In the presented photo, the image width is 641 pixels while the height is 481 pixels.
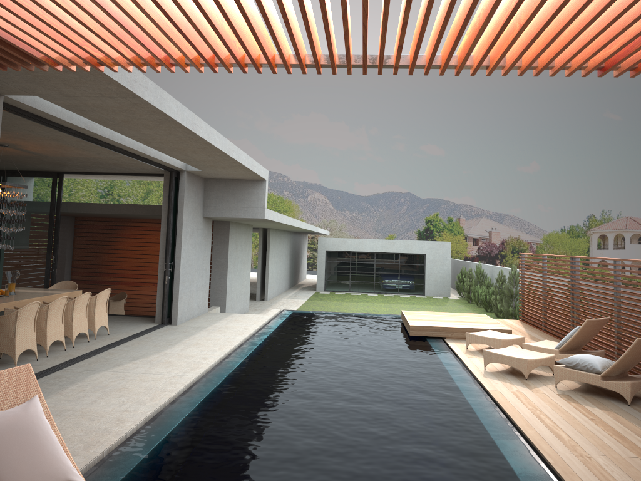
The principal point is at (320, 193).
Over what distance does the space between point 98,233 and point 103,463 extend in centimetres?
1302

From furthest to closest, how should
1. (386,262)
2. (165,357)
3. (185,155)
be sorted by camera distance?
(386,262)
(185,155)
(165,357)

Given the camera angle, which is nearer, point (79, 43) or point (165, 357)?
point (79, 43)

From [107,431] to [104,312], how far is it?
511cm

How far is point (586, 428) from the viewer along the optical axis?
5760mm

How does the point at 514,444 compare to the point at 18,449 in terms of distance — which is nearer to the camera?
the point at 18,449

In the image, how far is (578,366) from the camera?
23.8ft

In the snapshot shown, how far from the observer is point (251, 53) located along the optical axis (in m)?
3.76

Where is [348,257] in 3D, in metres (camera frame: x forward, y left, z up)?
(28.63, -1.44, -3.29)

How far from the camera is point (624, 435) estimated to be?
5583mm

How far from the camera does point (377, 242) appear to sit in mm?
28445

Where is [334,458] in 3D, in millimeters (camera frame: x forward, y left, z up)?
(4769, -121, -2275)

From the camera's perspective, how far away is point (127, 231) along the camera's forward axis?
16474 millimetres

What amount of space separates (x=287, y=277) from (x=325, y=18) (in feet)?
84.8

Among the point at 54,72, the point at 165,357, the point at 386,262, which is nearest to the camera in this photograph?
the point at 54,72

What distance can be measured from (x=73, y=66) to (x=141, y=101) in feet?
5.61

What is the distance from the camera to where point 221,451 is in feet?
15.8

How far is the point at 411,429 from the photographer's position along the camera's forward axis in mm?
5566

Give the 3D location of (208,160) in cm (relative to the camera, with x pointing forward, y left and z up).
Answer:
(1016, 206, 62)

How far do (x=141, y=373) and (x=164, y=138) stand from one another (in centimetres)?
329

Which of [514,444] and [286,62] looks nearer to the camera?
[286,62]

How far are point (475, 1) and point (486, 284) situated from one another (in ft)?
66.3

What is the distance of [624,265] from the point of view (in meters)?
8.68
